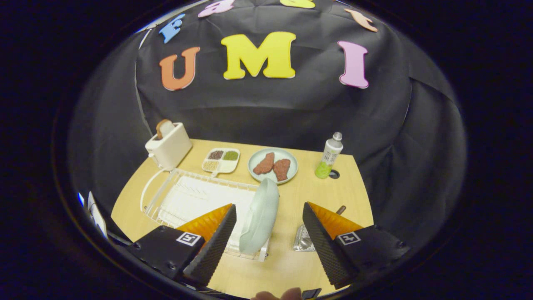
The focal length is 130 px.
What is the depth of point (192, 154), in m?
0.614
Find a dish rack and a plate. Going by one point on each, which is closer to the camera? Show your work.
Dish rack: pixel (191, 194), depth ≈ 41.6 cm
Plate: pixel (282, 154), depth ≈ 61.5 cm
Compare the depths: 41.6 < 61.5
Closer: dish rack
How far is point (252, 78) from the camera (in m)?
0.546
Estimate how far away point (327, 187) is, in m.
0.469
